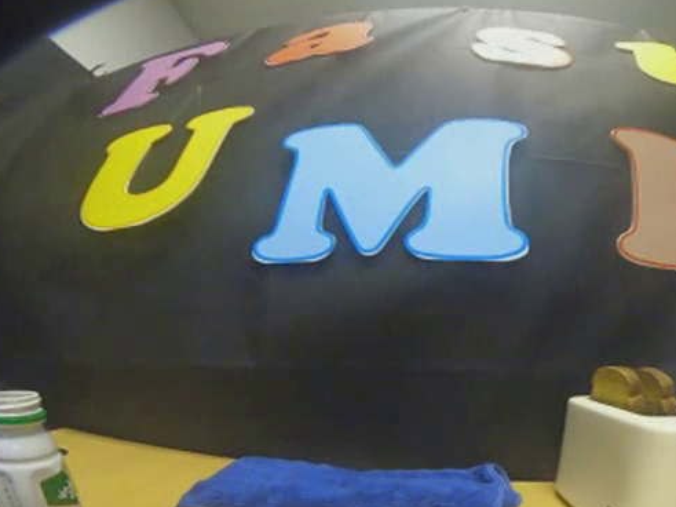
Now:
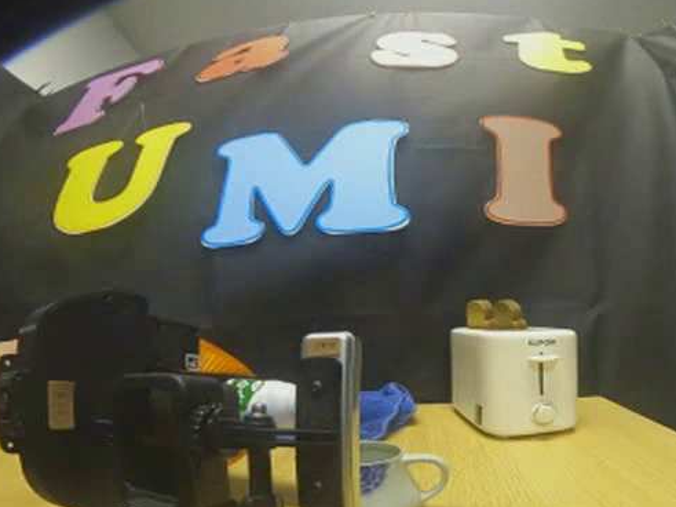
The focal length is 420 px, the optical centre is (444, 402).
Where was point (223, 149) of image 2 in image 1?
[291, 140]
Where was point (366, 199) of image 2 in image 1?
[473, 216]
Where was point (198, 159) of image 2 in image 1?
[259, 149]
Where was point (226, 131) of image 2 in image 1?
[296, 119]
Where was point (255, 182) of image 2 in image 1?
[328, 183]
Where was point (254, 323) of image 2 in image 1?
[310, 366]
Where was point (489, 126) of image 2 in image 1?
[621, 139]
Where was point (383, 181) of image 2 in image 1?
[496, 195]
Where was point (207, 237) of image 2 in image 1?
[260, 249]
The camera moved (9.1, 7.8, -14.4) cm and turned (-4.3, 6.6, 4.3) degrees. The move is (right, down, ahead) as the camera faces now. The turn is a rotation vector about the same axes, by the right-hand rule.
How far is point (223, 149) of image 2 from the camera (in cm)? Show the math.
Same point in image 1: (291, 140)
Lens distortion: too large to triangulate
Depth by eye: about 55.0 cm
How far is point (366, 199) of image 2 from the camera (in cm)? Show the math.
Same point in image 1: (473, 216)
Lens distortion: too large to triangulate
Depth by eye: about 61.9 cm
